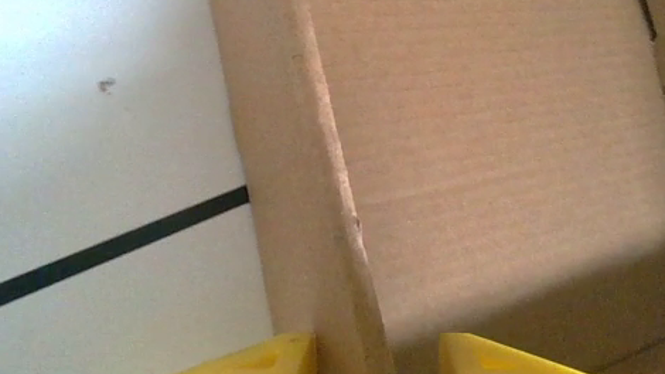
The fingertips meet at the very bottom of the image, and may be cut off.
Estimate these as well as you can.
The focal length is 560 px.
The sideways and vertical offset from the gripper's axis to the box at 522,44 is 1.6 inches right and 1.2 inches up.
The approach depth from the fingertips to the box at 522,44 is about 3.3 inches.
